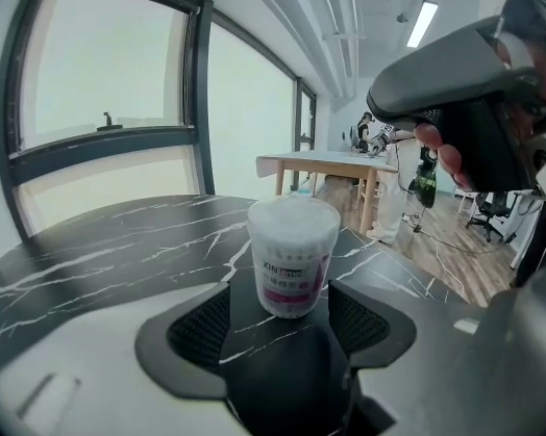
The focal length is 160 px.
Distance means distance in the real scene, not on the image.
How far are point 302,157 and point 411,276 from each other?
0.845 metres

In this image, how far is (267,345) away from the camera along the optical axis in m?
0.089

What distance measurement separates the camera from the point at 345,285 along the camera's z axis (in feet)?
0.300

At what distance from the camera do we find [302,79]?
176.4 centimetres

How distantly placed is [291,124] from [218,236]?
86.72 inches

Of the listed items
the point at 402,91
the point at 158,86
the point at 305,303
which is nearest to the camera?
the point at 402,91

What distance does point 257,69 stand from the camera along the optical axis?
1.081 m

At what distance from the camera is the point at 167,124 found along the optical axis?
2.188 ft

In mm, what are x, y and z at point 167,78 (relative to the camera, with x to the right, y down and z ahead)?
(-564, -711, 553)

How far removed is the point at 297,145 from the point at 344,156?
128.1 centimetres

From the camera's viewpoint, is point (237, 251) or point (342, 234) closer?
point (237, 251)

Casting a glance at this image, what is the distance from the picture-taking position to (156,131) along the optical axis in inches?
23.09

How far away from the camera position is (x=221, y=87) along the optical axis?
85.1 cm

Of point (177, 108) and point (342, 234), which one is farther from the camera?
point (177, 108)

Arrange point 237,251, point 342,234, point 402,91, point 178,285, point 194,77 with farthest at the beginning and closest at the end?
point 194,77, point 342,234, point 237,251, point 178,285, point 402,91

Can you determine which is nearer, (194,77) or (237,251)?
(237,251)

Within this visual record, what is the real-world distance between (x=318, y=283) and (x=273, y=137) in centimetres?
178.3

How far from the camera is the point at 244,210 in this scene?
0.907 feet

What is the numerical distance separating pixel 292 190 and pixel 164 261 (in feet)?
7.624

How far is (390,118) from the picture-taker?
73 millimetres

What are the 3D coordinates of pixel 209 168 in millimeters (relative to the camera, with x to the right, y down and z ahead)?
(-378, -294, 879)

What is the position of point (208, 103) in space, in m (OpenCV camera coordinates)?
(-0.414, -0.716, 0.815)

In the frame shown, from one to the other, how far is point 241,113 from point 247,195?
0.708 metres
